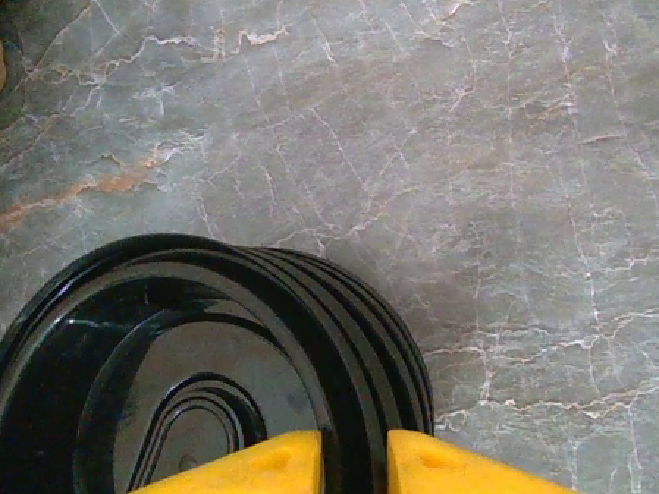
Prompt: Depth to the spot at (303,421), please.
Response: about 4.6 inches

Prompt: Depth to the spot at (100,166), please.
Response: about 7.8 inches

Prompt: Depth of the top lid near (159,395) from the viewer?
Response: about 5.1 inches

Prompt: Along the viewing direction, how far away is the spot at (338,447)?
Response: about 3.6 inches

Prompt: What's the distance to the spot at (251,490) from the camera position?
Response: about 2.8 inches

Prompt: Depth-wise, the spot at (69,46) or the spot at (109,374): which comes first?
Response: the spot at (109,374)

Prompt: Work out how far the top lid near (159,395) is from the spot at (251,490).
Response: about 2.5 inches

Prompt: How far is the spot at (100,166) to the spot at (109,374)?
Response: about 3.6 inches

